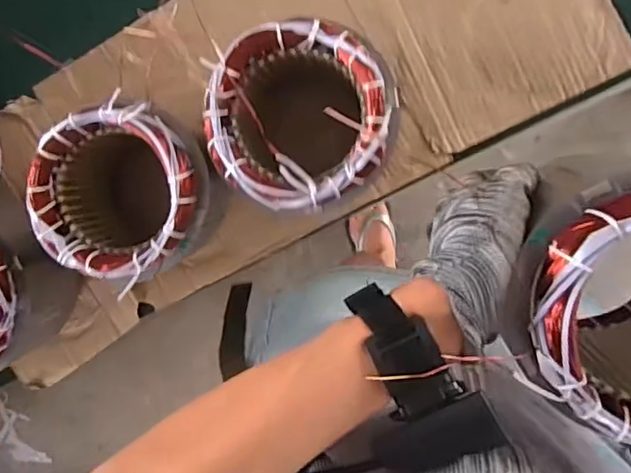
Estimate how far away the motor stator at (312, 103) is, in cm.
49.2
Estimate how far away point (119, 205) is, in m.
0.454
